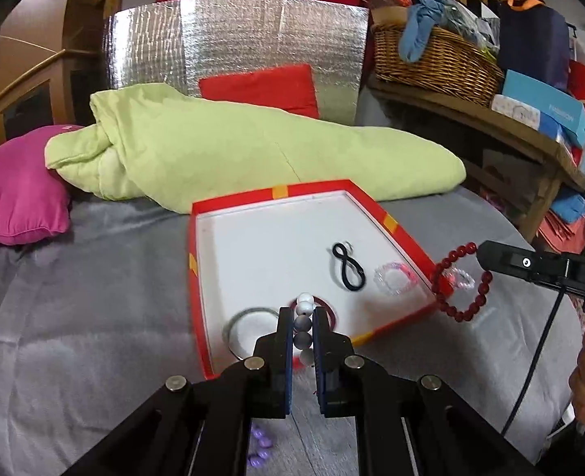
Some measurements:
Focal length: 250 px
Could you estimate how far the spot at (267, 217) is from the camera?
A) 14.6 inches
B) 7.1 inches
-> A)
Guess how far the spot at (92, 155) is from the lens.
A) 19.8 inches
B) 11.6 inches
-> B)
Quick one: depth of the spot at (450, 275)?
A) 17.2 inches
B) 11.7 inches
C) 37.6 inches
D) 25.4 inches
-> B)
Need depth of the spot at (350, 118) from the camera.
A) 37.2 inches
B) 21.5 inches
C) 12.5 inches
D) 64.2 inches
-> A)
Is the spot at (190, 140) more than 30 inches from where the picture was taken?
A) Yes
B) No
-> B)
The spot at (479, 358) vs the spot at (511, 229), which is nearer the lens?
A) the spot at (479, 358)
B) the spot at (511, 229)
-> A)
